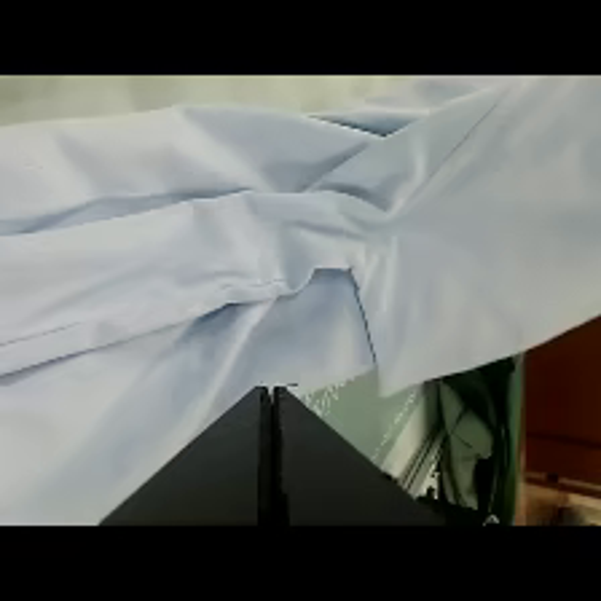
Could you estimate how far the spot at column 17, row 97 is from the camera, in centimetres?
23.8cm.
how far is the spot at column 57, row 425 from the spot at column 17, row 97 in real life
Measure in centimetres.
13.1cm.
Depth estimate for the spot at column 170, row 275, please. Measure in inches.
12.5in.
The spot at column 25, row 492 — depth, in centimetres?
25.8cm.
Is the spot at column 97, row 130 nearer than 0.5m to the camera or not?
Yes.
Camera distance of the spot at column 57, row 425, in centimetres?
27.1cm.
